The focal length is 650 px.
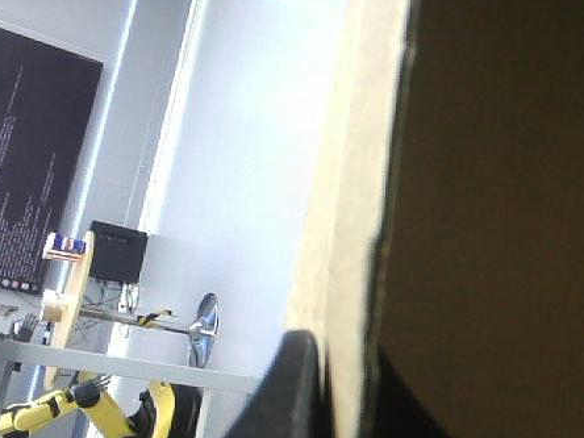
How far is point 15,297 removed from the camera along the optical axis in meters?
4.015

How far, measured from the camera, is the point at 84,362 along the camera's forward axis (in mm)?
1516

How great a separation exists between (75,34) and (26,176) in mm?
980

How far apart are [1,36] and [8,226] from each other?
1.195m

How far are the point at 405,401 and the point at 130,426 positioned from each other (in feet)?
9.768

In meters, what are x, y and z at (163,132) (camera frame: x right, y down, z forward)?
(-0.855, -0.583, 4.394)

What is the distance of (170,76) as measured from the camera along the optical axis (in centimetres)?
444.5

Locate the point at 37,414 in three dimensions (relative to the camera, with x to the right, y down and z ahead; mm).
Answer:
(-1051, 813, 2792)

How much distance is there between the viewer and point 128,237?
157.17 inches

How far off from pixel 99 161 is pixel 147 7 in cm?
111.4

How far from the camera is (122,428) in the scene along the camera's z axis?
2.831 metres

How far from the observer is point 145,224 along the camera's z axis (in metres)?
4.269

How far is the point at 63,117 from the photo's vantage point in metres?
4.209

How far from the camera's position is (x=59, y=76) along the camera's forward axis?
422.7 centimetres

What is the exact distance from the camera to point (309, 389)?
0.094 m

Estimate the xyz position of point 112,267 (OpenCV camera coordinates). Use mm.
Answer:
(-1064, 289, 3942)

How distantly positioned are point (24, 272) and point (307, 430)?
14.064 feet

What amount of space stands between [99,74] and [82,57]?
5.84 inches
